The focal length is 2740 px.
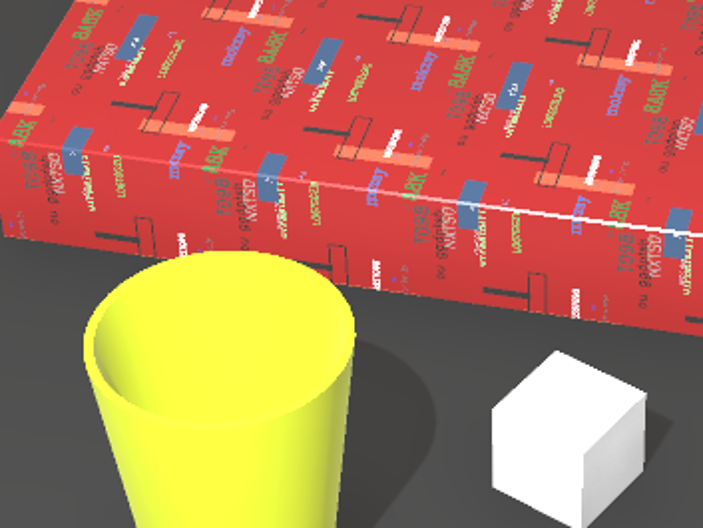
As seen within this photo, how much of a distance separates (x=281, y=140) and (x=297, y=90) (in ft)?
0.10

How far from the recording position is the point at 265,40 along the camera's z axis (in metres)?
1.08

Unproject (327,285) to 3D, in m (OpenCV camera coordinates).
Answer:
(-0.008, 0.007, 0.874)

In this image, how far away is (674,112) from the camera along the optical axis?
1.03 meters

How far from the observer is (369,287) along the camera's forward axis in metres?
1.03

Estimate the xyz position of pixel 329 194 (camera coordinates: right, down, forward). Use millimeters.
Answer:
(-8, -26, 1009)

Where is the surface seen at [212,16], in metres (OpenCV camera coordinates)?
(-0.055, -0.098, 1.093)

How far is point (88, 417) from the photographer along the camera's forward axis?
0.99 meters

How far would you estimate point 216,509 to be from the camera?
85.3cm

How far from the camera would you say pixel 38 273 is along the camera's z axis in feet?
3.44

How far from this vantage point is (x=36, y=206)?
3.453 ft

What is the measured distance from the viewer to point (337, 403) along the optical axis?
851 mm

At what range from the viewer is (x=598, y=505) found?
3.056 ft
